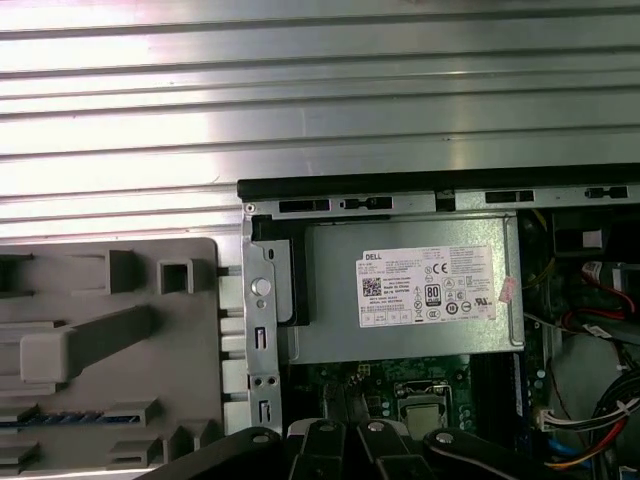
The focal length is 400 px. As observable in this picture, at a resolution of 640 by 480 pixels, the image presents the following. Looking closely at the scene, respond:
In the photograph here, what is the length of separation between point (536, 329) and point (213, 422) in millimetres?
310

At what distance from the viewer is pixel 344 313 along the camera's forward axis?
0.220 metres

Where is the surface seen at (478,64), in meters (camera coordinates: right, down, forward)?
(0.157, -0.178, 0.386)

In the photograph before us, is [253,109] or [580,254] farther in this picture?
[253,109]

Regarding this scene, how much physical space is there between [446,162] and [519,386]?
212 millimetres

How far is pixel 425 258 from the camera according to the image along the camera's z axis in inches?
8.72

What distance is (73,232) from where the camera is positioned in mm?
374

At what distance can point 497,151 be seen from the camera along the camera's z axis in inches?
15.11

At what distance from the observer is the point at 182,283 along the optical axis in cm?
35.9

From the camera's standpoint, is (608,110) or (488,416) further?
(608,110)

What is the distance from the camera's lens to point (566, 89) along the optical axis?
38.6cm

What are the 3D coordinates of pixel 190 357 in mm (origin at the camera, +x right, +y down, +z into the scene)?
(-119, 104, 367)

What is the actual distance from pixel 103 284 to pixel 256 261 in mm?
232

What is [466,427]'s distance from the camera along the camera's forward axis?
0.356 metres

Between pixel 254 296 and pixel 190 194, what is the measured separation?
0.207 meters

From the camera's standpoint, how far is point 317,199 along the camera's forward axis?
212 millimetres

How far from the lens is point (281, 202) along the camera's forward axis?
211mm

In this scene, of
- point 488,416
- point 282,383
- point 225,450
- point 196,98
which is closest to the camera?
point 225,450

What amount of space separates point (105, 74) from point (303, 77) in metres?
0.192

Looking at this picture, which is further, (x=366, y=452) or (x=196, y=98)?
(x=196, y=98)

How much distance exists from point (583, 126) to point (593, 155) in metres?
0.030

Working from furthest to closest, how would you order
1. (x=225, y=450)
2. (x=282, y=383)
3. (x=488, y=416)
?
(x=488, y=416)
(x=282, y=383)
(x=225, y=450)

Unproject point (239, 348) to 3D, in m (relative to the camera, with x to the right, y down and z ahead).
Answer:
(-0.075, 0.098, 0.375)
